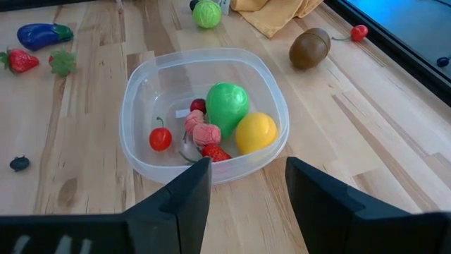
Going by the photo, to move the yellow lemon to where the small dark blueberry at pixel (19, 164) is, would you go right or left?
left
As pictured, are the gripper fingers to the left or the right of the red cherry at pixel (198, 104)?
right
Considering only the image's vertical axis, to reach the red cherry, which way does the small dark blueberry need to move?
up
